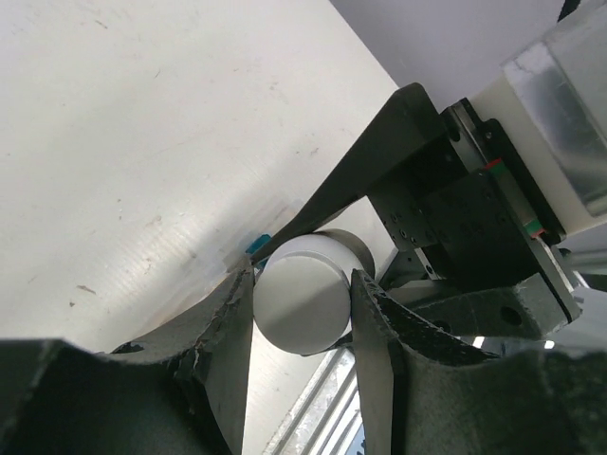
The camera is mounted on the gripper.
> What's the camera's distance to the point at column 41, row 295 in centimeters? Format: JSON
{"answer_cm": 30.8}
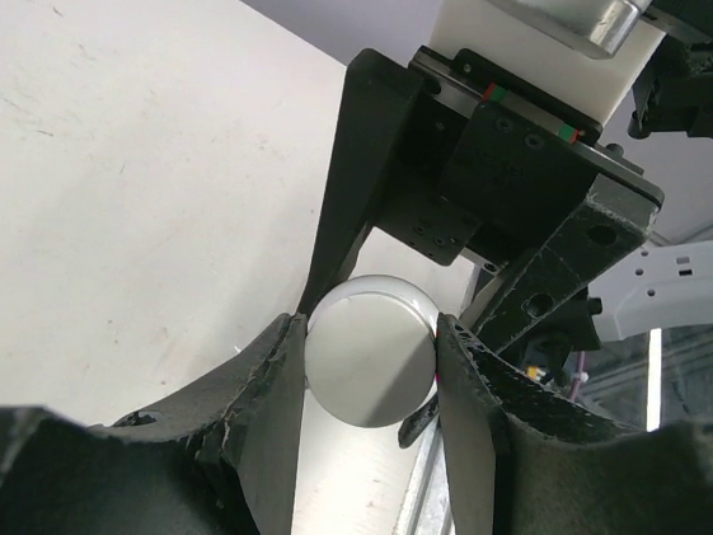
> What's the camera's distance to the point at column 108, row 289 in centimeters? Format: JSON
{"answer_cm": 39.5}
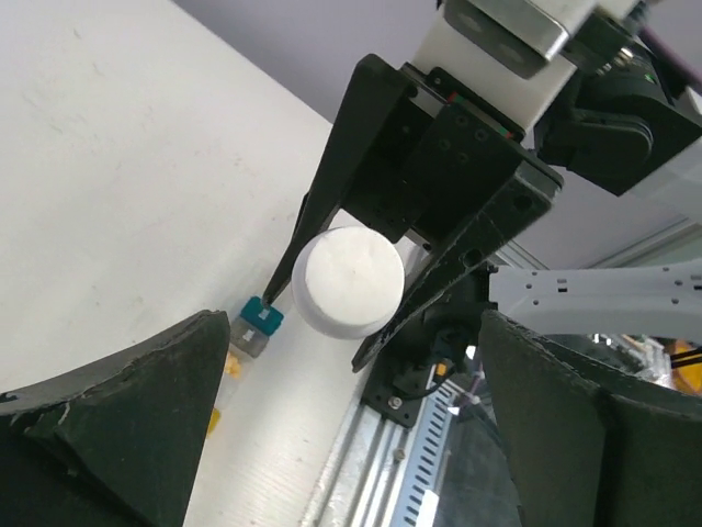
> What's the camera's distance to the point at column 162, row 457 in centimeters? Format: JSON
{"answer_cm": 10.0}
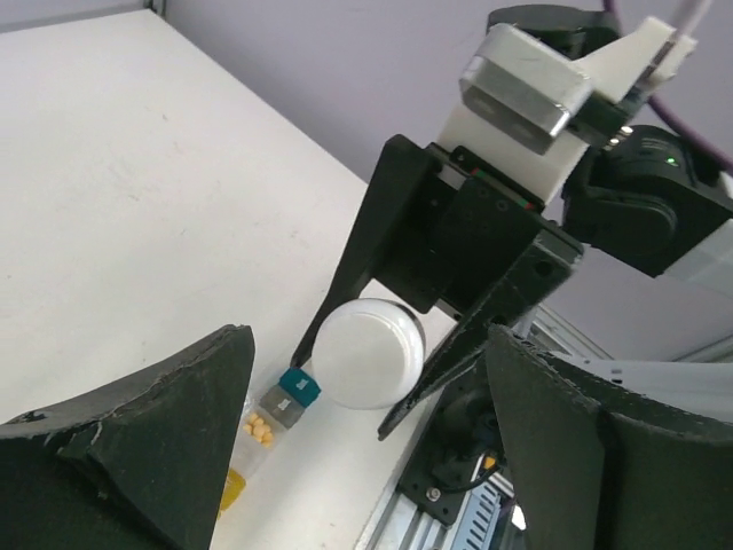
> What's the camera's distance to the point at column 78, row 390 in centimeters? Format: JSON
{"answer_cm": 38.1}
